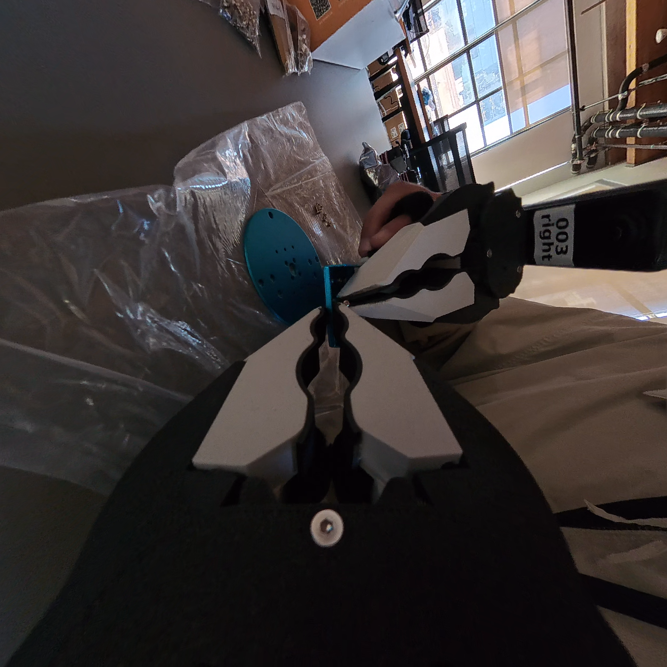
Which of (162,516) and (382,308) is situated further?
(382,308)

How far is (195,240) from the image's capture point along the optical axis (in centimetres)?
12.4

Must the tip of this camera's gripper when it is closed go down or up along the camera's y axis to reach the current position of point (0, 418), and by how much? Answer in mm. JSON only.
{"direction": "down", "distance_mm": 34}

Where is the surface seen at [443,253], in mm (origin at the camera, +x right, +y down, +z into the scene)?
(68, -50, 173)

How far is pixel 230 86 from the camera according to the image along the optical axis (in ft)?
0.562

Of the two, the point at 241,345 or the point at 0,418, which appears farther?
the point at 241,345

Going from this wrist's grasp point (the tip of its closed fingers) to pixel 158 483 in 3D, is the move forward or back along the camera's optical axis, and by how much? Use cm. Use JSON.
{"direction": "back", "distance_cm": 9.3}

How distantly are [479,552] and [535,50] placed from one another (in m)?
6.869

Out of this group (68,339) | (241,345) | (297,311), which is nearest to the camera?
(68,339)

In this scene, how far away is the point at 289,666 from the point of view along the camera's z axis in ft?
0.120

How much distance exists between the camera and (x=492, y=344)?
14.04 inches

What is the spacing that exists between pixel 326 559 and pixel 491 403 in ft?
1.056

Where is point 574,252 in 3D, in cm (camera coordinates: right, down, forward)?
(15.6, -5.3, 18.1)

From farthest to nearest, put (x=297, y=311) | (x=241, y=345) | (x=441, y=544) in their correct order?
(x=297, y=311) > (x=241, y=345) > (x=441, y=544)

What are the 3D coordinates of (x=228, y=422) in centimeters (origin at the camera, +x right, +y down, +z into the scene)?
(-2.8, 2.3, 7.3)

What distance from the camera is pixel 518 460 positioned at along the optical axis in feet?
0.214

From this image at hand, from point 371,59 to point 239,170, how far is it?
20.63 inches

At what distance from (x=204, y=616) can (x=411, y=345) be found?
15.10 inches

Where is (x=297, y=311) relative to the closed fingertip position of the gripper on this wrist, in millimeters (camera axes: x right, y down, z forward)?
(-23, 0, 26)

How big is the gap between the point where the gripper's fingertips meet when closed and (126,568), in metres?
0.123

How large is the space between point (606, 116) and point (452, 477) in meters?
6.225

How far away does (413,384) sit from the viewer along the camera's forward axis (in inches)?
3.37

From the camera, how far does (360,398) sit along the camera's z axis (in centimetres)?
8.1

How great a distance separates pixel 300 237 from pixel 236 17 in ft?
0.474

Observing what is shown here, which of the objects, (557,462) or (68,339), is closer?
(68,339)

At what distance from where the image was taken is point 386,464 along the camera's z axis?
6.8cm

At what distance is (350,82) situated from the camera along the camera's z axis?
427 millimetres
